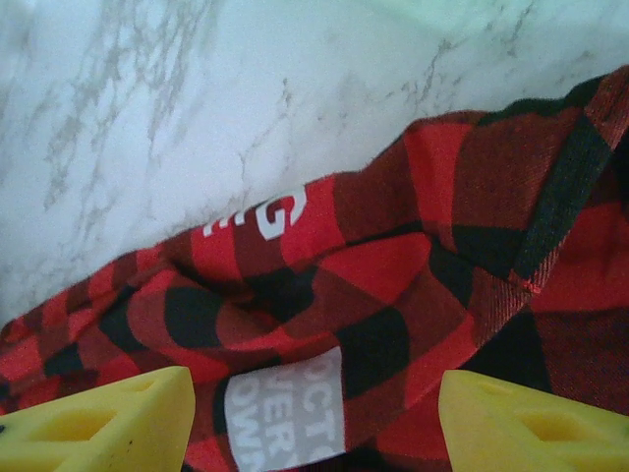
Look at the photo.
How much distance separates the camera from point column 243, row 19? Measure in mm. About 245 millimeters.
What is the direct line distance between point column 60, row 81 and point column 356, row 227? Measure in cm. About 37.6 centimeters.
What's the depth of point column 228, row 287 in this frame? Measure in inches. About 8.8 inches.
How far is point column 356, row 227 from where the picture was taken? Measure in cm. About 18.0 centimeters.
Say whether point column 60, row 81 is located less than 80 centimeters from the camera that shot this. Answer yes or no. Yes.
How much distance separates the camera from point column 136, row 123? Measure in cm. About 31.3 centimeters.
